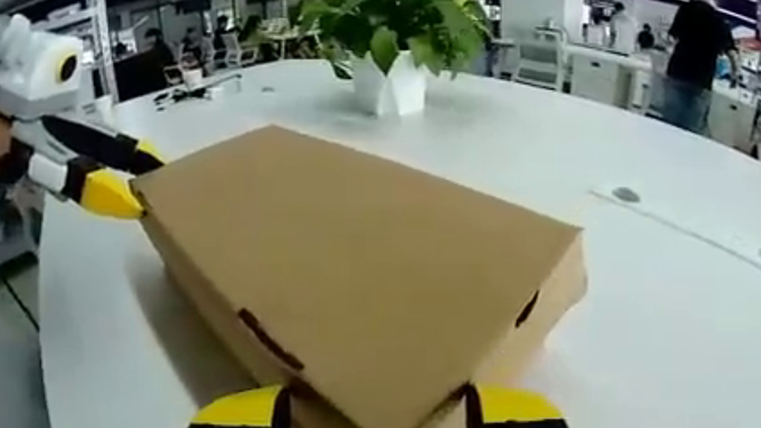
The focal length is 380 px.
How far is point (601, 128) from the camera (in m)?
0.656
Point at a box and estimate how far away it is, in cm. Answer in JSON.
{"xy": [367, 283], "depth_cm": 14.7}
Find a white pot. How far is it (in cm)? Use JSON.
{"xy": [396, 94], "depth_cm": 67.3}
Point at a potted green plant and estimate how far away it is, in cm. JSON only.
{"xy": [393, 24], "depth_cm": 56.9}
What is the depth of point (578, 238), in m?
0.170
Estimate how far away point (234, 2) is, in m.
5.593
